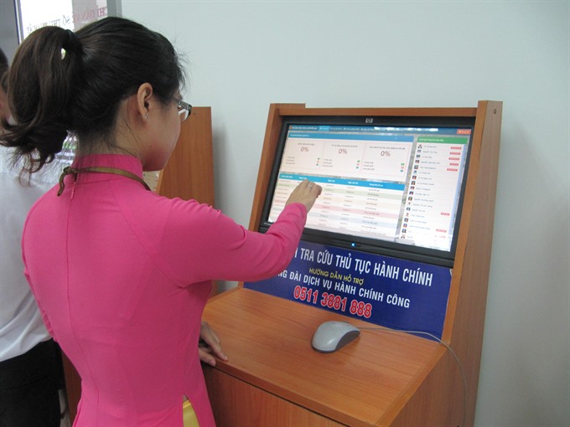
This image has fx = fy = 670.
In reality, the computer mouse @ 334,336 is 6.4 cm wide.
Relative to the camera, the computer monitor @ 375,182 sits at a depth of 162.4 cm.
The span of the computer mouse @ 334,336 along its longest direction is 10.6 cm.
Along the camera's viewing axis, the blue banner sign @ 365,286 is 160.1 cm out.
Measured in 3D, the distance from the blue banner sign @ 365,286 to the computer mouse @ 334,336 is 20.3 cm.
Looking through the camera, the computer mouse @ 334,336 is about 143.9 cm away.
